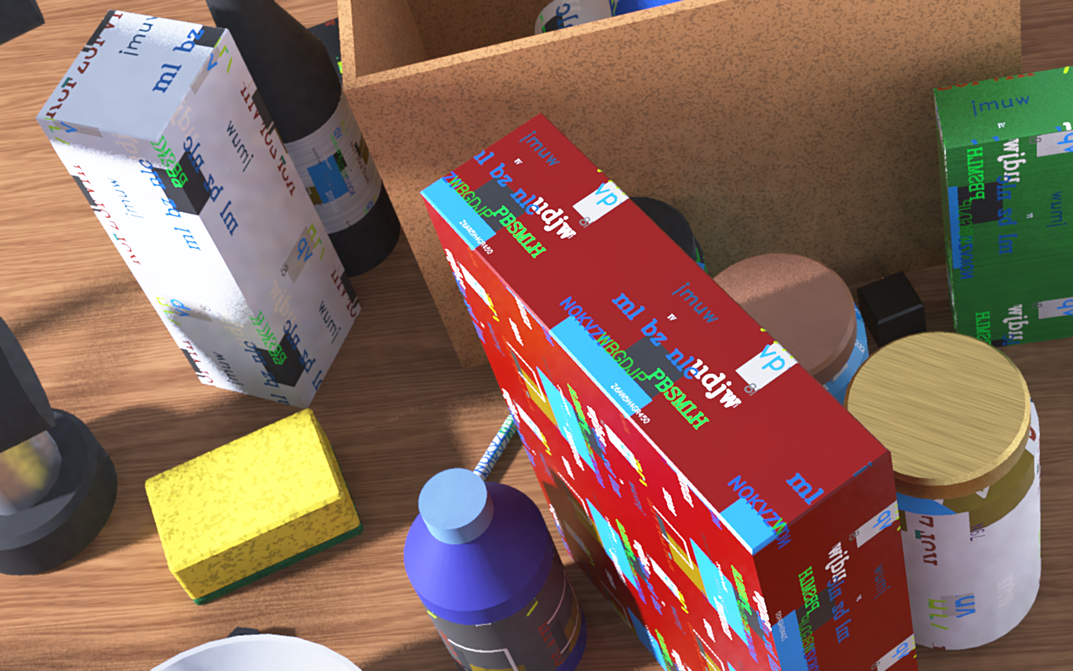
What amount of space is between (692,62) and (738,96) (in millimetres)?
34

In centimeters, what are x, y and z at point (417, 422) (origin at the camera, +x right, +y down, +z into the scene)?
(-6.3, 4.6, 101.2)

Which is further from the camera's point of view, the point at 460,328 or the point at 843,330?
the point at 460,328

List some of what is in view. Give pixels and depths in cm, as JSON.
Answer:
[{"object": "bottle", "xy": [493, 577], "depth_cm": 82.8}]

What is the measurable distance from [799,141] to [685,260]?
254mm

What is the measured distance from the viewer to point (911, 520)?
30.73 inches

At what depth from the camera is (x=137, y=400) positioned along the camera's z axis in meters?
1.06

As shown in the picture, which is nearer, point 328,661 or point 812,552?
point 812,552

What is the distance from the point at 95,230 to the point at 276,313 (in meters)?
0.21

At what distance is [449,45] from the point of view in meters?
1.10

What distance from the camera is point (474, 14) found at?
108.7 centimetres

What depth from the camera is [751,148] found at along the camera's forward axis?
0.91m

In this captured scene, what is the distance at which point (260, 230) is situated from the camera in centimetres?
95.2

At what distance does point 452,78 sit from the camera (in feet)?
2.80

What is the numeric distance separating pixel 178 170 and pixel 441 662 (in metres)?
0.27

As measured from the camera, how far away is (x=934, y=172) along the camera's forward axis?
3.082 ft

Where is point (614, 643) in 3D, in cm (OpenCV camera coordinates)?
(3.7, 14.6, 91.2)

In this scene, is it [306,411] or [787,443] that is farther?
[306,411]
